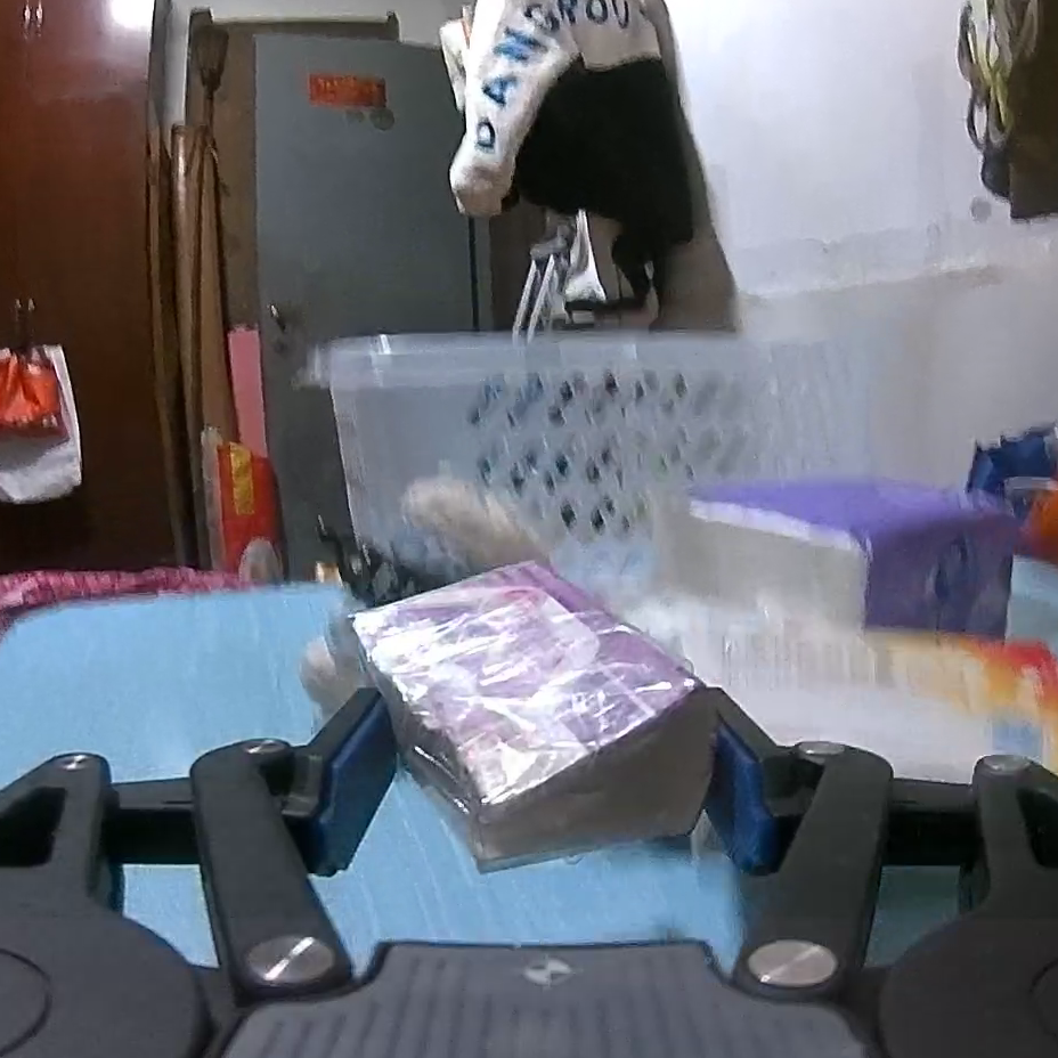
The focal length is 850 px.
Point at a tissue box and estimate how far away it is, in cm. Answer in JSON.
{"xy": [853, 552], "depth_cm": 24.5}
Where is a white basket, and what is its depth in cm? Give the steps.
Location: (574, 429)
Edges: (589, 335), (591, 575)
Size in the image = sqrt((591 - 589)^2 + (575 - 335)^2) = 240 px
True size: about 10.0 cm
Depth = focal length * true size / size in the image = 850 * 10.0 / 240 = 35.4 cm
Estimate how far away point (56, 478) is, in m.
2.11
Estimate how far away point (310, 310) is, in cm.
265.1
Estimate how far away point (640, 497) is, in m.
0.35
